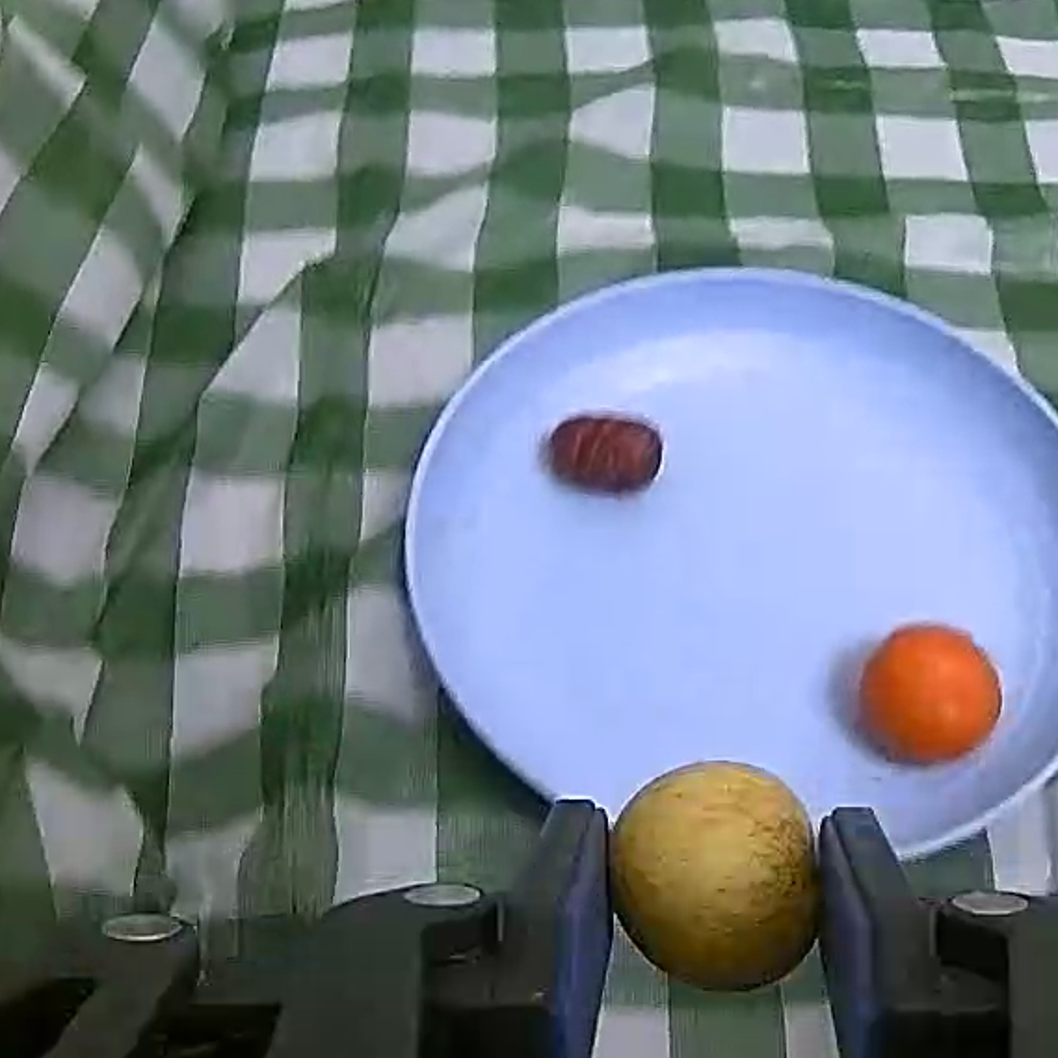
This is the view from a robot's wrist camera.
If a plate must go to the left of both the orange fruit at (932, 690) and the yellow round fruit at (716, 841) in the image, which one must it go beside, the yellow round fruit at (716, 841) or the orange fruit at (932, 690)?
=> The yellow round fruit
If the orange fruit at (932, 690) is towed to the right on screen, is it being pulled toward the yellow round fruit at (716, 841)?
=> No
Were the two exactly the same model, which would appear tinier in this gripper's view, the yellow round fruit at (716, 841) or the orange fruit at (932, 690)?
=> The orange fruit
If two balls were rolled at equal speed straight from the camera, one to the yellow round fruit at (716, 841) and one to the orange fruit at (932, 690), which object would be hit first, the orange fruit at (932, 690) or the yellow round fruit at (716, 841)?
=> The yellow round fruit
